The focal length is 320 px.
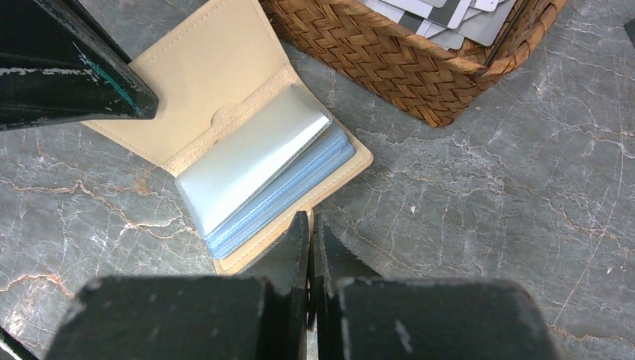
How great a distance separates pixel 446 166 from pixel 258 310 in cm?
19.0

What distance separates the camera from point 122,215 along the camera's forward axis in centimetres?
21.9

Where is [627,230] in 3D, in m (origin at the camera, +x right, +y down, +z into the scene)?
(0.184, 0.029, 0.189)

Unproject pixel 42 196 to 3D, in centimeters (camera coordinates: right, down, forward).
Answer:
(-19.2, 1.1, 22.5)

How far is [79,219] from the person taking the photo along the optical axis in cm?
22.1

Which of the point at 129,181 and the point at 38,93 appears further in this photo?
the point at 129,181

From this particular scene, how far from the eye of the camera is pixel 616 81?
19.5 cm

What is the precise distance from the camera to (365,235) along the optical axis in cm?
20.3

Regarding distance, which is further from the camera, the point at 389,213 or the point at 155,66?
the point at 389,213

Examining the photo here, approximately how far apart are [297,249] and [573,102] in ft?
0.666

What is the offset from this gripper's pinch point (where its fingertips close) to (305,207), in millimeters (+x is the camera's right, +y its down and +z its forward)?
(-4, -3, 16)

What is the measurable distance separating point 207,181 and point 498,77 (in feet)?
0.487

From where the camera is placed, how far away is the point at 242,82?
0.607ft

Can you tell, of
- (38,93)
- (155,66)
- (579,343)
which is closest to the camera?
(38,93)

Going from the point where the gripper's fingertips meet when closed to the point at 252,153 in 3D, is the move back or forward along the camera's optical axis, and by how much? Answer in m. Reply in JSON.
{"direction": "forward", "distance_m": 0.023}

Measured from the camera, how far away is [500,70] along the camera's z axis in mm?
124

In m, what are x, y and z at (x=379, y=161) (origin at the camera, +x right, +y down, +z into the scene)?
(0.040, -0.012, 0.205)

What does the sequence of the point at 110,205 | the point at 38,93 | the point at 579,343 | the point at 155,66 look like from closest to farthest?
the point at 38,93, the point at 155,66, the point at 579,343, the point at 110,205

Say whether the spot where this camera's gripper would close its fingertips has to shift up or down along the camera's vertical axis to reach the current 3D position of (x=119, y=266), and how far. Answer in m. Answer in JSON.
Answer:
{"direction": "down", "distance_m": 0.041}

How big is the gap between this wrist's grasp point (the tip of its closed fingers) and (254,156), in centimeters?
4.8

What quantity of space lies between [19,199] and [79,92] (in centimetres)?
15.2

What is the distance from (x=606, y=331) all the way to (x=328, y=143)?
0.641 feet

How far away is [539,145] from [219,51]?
0.194 m

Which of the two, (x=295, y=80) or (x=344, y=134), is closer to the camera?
(x=344, y=134)

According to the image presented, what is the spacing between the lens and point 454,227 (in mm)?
198

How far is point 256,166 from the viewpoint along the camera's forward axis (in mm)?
167

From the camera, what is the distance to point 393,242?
201mm
